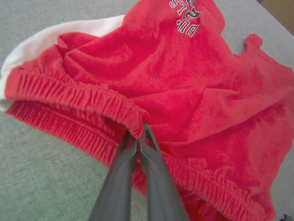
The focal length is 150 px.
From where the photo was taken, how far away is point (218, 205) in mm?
114

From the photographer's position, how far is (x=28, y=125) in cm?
10.4

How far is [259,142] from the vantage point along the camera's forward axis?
0.166 m

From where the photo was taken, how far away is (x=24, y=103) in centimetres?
10.3

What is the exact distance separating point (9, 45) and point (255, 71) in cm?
29.4

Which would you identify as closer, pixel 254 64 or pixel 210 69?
pixel 210 69

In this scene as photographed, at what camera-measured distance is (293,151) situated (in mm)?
200

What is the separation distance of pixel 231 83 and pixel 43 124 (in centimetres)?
20.2

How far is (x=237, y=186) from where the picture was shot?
0.129 metres

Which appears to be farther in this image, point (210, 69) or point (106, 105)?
point (210, 69)

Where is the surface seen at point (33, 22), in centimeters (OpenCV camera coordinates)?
(-11.5, -8.9, 14.3)

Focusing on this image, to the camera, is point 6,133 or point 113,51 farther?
point 113,51

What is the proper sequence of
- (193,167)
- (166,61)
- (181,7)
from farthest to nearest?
(181,7) → (166,61) → (193,167)

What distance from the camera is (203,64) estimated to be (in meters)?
0.183

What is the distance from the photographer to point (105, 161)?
10.7 centimetres

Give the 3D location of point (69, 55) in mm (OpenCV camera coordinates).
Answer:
(-63, -45, 121)

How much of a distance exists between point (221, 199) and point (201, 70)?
13.1 centimetres

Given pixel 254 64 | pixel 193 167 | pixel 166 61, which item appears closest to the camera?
pixel 193 167

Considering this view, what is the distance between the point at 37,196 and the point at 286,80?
34.1 centimetres

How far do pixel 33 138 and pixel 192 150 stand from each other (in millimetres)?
125

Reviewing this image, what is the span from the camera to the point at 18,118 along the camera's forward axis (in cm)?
10.3

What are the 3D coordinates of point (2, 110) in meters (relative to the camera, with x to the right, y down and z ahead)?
(-0.099, 0.000, 0.098)

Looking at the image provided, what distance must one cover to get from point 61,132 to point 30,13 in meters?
0.137
